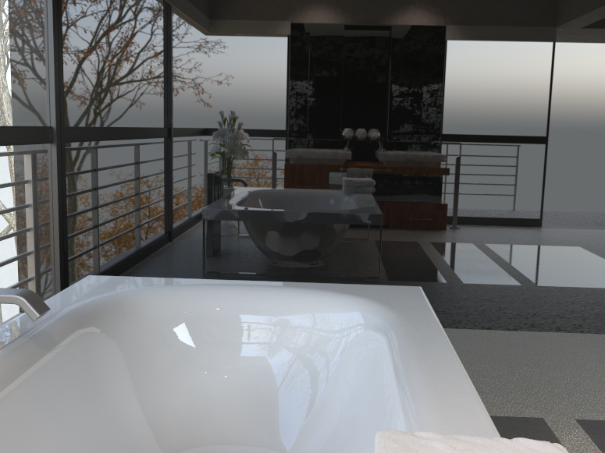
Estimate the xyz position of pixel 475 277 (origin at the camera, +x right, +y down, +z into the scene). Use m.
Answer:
(0.97, 0.28, 3.87)

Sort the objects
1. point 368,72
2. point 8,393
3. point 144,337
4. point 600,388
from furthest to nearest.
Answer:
point 368,72 > point 600,388 > point 144,337 > point 8,393

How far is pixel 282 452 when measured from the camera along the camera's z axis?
7.54ft

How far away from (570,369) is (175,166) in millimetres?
2308

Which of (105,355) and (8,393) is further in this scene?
(105,355)

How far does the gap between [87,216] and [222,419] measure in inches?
75.7

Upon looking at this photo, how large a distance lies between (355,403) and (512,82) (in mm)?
2266

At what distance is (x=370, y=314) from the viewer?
2367mm

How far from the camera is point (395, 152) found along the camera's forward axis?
12.5ft

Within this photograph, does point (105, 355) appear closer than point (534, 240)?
Yes

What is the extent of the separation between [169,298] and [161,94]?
5.38 ft

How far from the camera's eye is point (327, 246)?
389cm

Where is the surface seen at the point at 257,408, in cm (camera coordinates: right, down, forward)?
(-16, 65, 246)

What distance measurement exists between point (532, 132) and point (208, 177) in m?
1.79

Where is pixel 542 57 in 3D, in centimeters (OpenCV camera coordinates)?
(128, -90, 369)

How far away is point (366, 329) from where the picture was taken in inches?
91.7

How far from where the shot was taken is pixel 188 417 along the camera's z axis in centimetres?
241

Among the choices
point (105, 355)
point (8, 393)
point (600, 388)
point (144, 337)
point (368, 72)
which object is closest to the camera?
point (8, 393)

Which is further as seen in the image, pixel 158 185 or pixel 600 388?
pixel 158 185

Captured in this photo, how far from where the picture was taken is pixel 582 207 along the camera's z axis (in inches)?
149

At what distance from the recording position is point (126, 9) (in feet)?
12.4

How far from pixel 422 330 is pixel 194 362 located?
0.88 metres

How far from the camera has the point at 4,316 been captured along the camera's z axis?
4.66m
